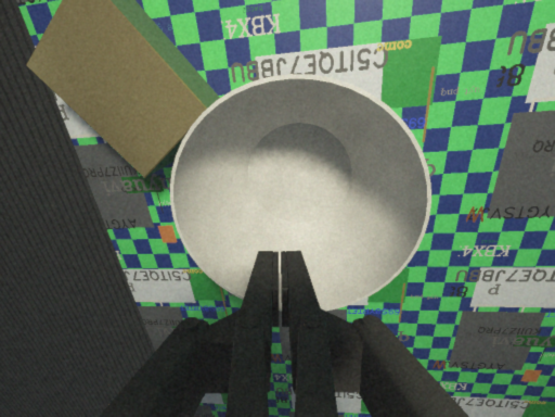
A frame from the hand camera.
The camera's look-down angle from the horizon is 64°.
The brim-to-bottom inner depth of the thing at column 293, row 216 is 7.6 cm.
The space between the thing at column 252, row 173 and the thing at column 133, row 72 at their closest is 1.0 cm.
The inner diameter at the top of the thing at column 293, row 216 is 14.6 cm.
